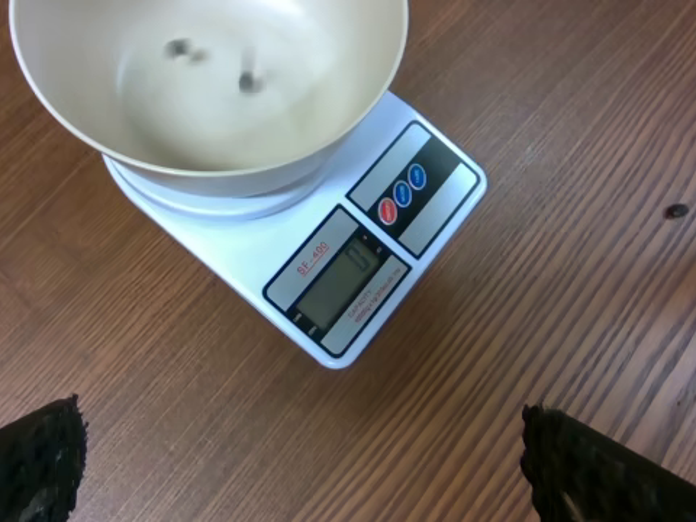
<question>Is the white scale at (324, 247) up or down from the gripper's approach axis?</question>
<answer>The gripper should go down.</answer>
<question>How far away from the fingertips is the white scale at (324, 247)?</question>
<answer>The gap is 17.1 cm.</answer>
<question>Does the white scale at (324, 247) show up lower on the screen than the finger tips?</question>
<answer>No.</answer>
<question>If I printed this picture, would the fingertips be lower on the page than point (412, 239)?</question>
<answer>Yes.</answer>
